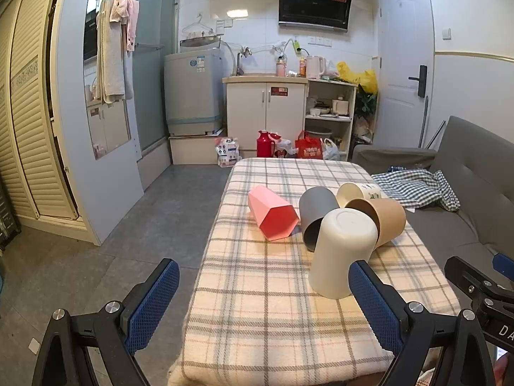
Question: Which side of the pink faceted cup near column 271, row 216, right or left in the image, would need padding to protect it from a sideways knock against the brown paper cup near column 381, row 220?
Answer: right

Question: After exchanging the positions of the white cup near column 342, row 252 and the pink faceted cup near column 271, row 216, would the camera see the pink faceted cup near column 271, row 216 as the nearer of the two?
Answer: yes

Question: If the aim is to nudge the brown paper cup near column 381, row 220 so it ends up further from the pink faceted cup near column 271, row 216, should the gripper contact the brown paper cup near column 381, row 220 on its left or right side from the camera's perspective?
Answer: left

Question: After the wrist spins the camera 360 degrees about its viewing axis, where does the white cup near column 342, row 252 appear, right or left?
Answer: right

